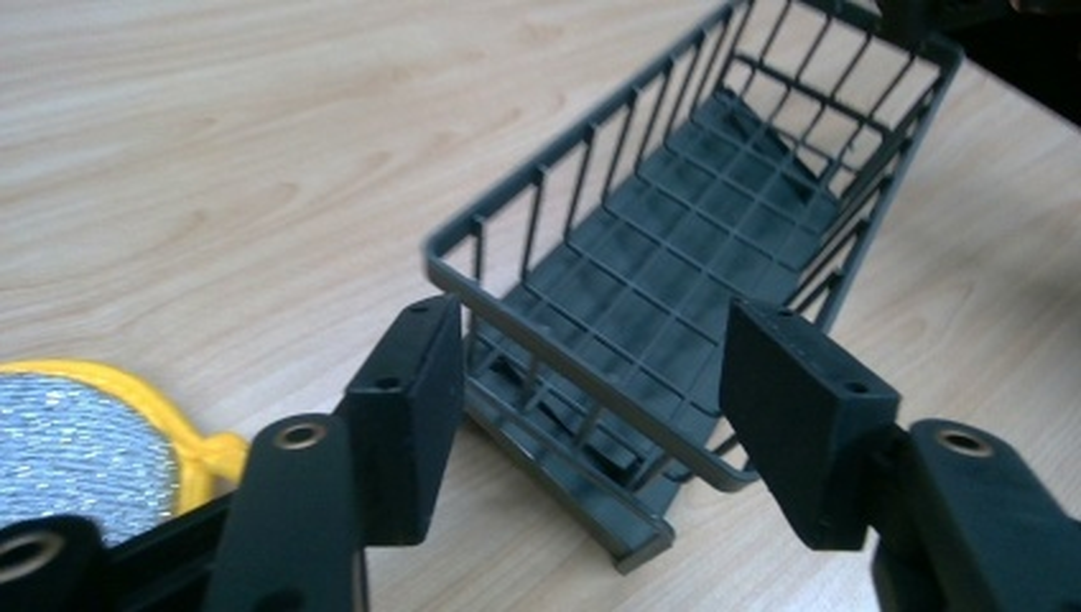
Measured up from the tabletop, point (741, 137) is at 0.031 m.
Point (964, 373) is 0.000 m above the tabletop.
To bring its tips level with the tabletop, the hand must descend 0.113 m.
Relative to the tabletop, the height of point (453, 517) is 0.000 m.
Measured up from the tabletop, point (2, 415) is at 0.032 m.
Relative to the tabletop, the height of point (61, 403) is 0.031 m.
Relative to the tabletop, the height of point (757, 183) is 0.025 m.
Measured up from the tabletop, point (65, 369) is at 0.026 m.
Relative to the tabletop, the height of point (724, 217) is 0.024 m.
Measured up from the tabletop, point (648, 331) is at 0.026 m.
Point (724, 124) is 0.033 m above the tabletop.
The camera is 0.210 m above the tabletop.
